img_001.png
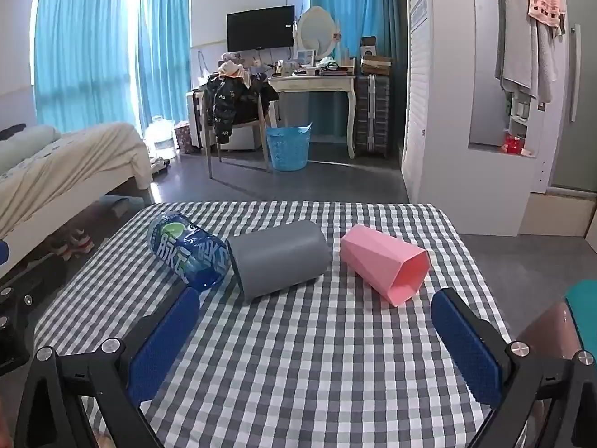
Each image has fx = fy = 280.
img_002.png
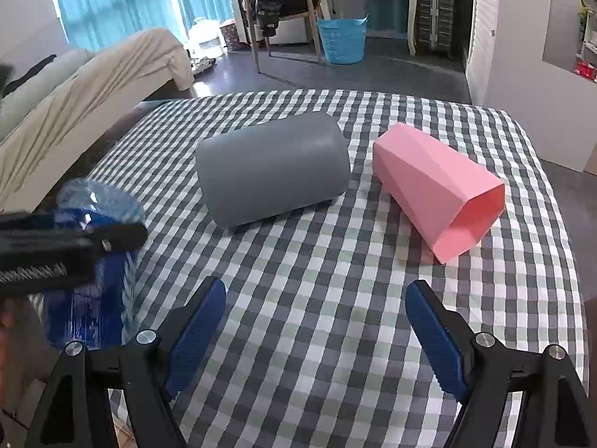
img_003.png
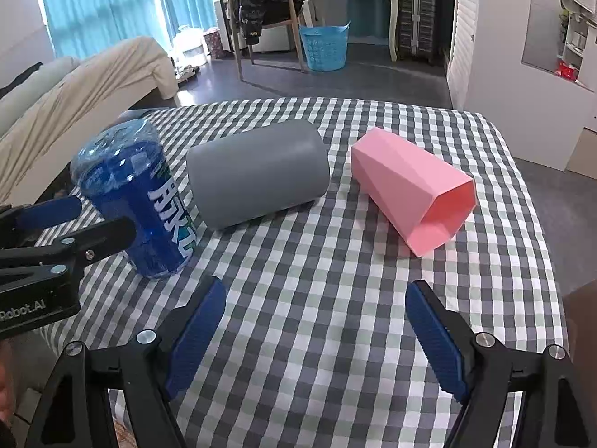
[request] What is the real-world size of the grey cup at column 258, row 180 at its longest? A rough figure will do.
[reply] 10 cm
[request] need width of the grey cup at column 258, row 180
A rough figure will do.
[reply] 7 cm
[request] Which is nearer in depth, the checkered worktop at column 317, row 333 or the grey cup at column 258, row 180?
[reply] the checkered worktop
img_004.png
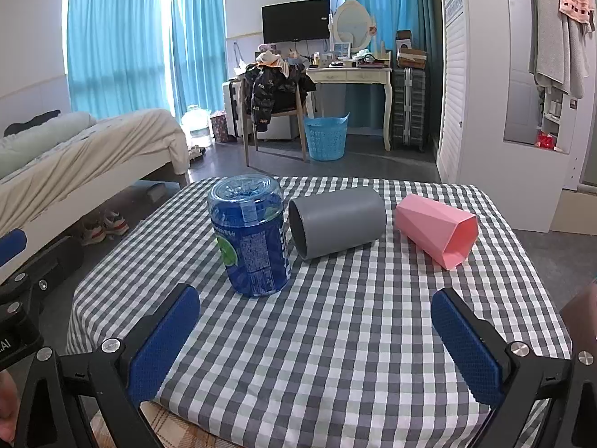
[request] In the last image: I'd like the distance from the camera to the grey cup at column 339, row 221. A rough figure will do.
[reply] 30 cm
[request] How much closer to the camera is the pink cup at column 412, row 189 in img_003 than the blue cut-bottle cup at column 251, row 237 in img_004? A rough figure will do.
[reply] 7 cm
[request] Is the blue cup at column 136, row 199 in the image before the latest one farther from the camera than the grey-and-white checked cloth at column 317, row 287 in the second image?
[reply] no
